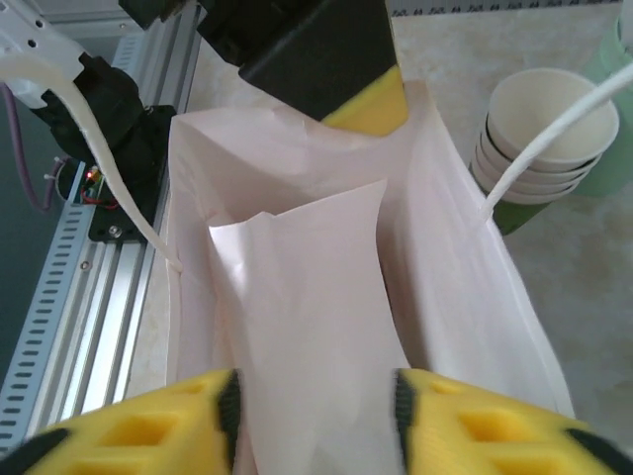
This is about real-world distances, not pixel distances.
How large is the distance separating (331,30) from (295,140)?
54 millimetres

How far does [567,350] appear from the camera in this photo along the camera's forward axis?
357mm

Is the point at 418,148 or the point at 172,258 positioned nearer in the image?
the point at 172,258

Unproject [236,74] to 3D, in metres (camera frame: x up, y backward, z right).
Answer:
(0.234, -0.542, -0.112)

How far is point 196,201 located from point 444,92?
16.97 inches

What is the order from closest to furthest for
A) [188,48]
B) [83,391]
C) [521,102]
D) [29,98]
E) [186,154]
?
1. [186,154]
2. [521,102]
3. [29,98]
4. [83,391]
5. [188,48]

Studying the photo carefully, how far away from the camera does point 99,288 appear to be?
42.4cm

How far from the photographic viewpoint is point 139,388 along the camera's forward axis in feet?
1.228

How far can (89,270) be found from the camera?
433 millimetres

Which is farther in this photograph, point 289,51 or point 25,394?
point 25,394

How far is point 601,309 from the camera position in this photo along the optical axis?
370mm

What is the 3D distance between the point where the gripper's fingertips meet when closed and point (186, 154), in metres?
0.118

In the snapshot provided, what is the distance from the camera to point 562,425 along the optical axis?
0.064 metres

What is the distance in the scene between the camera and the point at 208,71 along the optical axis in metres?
0.550

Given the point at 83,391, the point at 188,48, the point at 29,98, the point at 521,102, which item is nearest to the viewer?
the point at 521,102

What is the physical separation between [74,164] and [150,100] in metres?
0.132

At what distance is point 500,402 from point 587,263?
398 millimetres

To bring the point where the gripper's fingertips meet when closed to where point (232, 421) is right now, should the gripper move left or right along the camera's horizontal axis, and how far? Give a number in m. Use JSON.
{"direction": "left", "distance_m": 0.019}

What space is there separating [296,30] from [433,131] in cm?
7.2

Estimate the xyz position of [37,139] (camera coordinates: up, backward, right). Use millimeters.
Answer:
(141, -528, -384)

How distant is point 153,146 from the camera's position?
0.478 metres

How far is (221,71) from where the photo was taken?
1.798 feet

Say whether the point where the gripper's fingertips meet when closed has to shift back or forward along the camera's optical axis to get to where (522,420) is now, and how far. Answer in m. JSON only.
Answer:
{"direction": "back", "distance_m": 0.028}

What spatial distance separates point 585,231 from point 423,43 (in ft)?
1.072

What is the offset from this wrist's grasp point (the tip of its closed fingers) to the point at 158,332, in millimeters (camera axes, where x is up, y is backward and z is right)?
(-58, -303, -162)

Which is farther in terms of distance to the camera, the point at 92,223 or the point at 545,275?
the point at 92,223

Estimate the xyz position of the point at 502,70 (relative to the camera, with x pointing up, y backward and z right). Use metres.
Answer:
(0.224, -0.506, 0.244)
